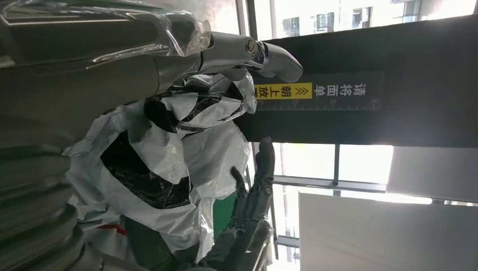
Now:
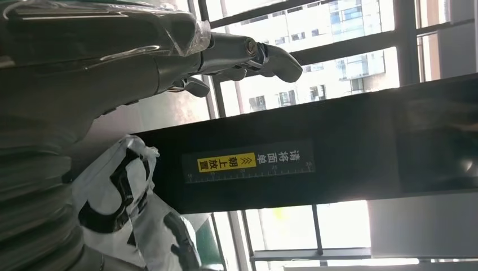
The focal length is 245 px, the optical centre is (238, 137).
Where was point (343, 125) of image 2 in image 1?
[430, 57]
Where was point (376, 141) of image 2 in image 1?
[469, 80]
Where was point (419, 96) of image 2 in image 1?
out of view
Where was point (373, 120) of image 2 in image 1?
[475, 52]
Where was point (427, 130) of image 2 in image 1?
out of view
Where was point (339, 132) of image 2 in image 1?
[422, 66]
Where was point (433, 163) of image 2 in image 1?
out of view
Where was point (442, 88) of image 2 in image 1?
out of view
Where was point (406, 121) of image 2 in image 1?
out of view
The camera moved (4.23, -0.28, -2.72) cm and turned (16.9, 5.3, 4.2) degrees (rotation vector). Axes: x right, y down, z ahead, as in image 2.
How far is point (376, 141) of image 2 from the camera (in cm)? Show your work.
Match in image 1: (469, 80)
Lens distortion: small
Without the rotation = (469, 80) rotated by (-16.9, -5.3, -4.2) degrees = (422, 141)
Parallax in x = 422 − 376 = 46 px
Pixels from centre = 422 − 238 = 184 px
Depth = (focal length × move right − pixels from centre × move ahead) ÷ parallax = (245 × 4.23 − 184 × (-2.72)) ÷ 46 = (1036.35 − (-500.48)) ÷ 46 = 1536.83 ÷ 46 = 33.4 cm
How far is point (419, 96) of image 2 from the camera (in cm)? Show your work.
Match in image 1: out of view, so can't triangulate
Depth ≈ 31.3 cm
